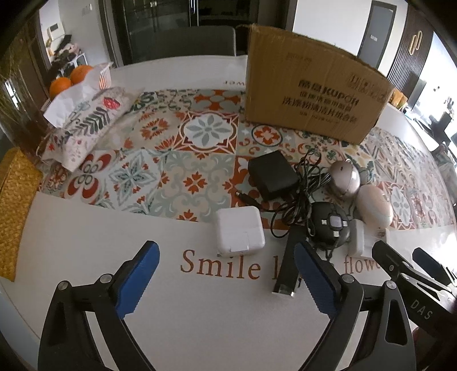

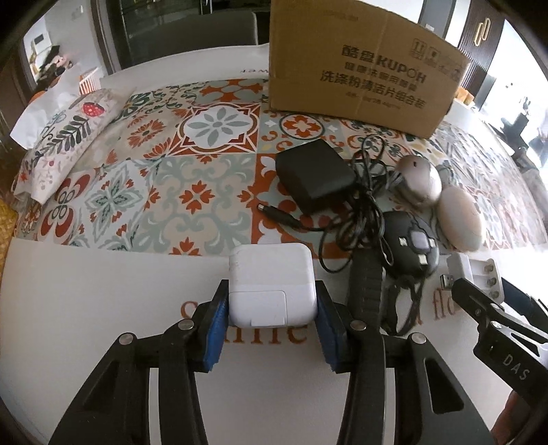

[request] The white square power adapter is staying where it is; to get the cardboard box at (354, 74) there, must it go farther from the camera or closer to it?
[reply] Closer.
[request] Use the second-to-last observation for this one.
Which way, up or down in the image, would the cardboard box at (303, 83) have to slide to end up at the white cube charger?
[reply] Down.
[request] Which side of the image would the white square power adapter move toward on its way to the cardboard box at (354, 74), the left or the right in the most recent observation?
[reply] Right.
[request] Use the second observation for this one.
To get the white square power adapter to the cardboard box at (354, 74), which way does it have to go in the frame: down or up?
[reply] Up.
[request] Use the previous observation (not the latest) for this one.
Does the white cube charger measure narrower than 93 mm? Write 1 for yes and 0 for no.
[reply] 1
